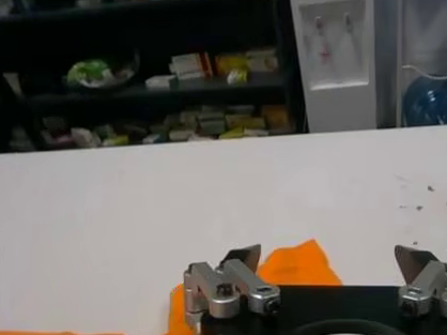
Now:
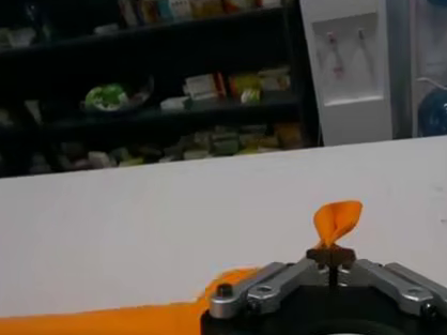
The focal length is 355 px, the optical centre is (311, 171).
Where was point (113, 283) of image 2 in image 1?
[99, 257]
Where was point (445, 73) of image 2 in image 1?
[430, 61]
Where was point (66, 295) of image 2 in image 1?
[54, 268]
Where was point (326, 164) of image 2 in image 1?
[302, 151]
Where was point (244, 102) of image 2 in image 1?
[230, 83]
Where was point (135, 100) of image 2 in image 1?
[119, 76]
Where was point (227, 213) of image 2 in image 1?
[206, 195]
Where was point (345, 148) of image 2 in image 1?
[321, 136]
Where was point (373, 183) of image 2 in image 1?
[343, 171]
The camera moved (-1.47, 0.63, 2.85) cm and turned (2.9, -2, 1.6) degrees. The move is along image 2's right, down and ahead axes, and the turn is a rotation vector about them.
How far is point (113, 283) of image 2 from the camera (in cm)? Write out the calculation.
Match in image 1: (99, 257)
Lens distortion: small
Corrected for the turn = (99, 257) rotated by (-2.9, 2, -1.6) degrees = (115, 280)
Shift in y = 280 − 283 = -3 px, too small to triangulate
Depth ≈ 31.3 cm
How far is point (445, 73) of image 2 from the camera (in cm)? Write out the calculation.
Match in image 1: (430, 61)
Lens distortion: small
Corrected for the turn = (430, 61) rotated by (-2.9, 2, -1.6) degrees = (439, 76)
Shift in x = 439 − 445 = -6 px, too small to triangulate
Depth ≈ 164.0 cm
